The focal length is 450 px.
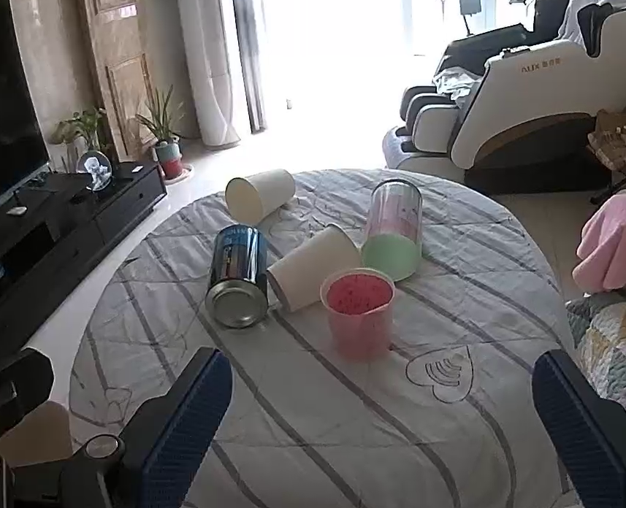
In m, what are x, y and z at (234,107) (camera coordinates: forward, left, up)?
(2.902, 0.546, 0.973)

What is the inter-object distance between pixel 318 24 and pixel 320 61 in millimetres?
293

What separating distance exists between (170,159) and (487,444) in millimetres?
2549

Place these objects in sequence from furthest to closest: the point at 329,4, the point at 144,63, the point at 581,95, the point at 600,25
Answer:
the point at 329,4 → the point at 144,63 → the point at 581,95 → the point at 600,25

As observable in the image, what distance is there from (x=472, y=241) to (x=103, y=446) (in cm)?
51.6

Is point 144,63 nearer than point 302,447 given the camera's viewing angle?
No

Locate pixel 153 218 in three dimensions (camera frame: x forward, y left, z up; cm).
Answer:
(223.7, 83.0, 17.5)

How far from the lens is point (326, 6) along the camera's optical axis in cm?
294.1

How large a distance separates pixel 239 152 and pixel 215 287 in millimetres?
2523

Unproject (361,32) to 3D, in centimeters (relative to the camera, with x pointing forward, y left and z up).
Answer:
(296.8, -31.4, 159.8)

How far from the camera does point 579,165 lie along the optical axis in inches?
73.36

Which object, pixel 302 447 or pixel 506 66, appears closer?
pixel 302 447

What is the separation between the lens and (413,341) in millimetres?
417

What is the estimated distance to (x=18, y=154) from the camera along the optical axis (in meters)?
1.624

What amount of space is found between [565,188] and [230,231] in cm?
196.7

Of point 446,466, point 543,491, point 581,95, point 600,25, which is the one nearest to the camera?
point 446,466

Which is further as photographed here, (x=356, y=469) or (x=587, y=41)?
(x=587, y=41)

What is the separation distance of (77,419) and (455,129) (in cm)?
182.0

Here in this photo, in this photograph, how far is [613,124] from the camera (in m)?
1.645

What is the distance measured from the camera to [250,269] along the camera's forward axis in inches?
18.05

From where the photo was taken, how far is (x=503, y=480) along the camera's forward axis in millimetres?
329

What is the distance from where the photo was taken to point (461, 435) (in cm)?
32.6

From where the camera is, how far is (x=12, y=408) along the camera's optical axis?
0.107 m
